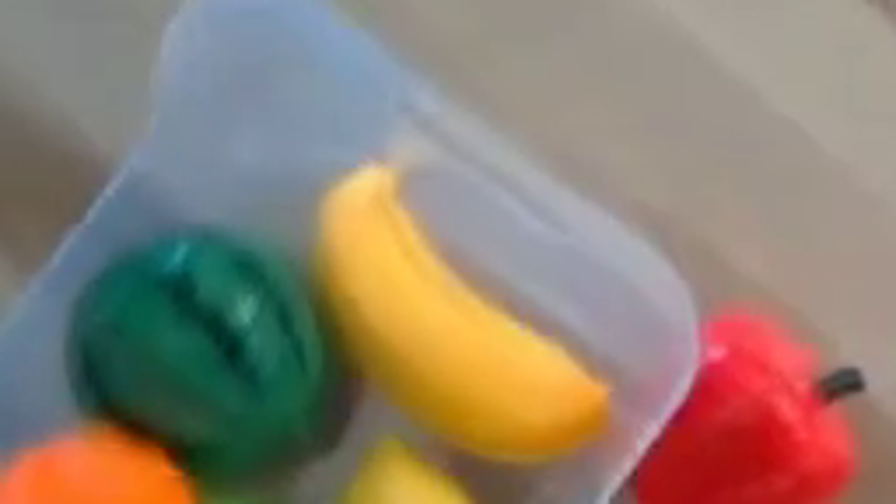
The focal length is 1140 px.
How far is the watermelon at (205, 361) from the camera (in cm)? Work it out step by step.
Real size ≈ 5.6 cm
Edge pixels: (161, 436), (271, 253)
Size in the image = √((271 − 161)² + (436 − 253)²) = 214 px
Depth = focal length × real size ÷ size in the image = 1140 × 5.6 ÷ 214 = 29.8 cm
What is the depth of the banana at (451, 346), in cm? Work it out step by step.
Real size ≈ 9.4 cm
Edge pixels: (319, 207), (555, 456)
Size in the image = √((555 − 319)² + (456 − 207)²) = 343 px
Depth = focal length × real size ÷ size in the image = 1140 × 9.4 ÷ 343 = 31.2 cm
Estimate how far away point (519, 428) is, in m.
0.31
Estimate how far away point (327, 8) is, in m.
0.34
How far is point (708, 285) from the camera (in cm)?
35.3
